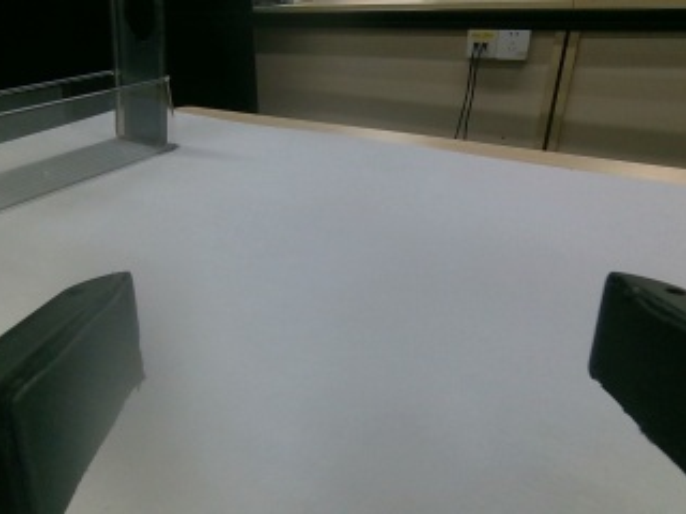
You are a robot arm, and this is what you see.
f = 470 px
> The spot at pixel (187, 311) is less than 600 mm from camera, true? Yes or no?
Yes.
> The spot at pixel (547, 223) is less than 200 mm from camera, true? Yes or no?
No.
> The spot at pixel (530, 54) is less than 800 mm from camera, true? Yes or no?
No.
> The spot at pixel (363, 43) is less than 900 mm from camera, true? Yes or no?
No.
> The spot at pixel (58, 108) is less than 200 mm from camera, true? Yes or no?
No.
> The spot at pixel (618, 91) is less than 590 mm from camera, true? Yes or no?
No.
